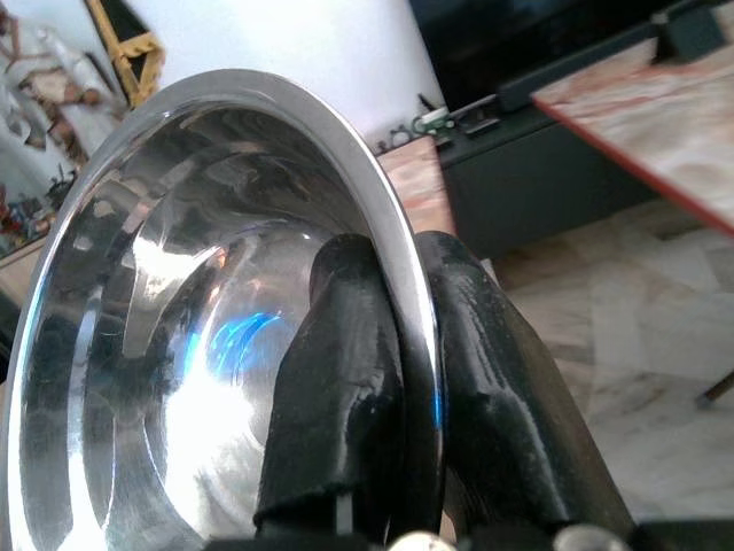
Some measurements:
Question: From the camera, how far is point (365, 204)? Use centimeters.
Answer: 7.2 centimeters

Question: Give me the depth of point (478, 315). Use centimeters.
Answer: 6.2 centimeters

Question: Can you tell how far point (281, 233) is from the camera? Use centimeters.
Answer: 13.7 centimeters

Question: the depth at point (404, 380)? Use centimeters.
Answer: 6.3 centimeters

Question: I want to know how far point (314, 232) is from the camera. Use centimeters.
Answer: 12.9 centimeters

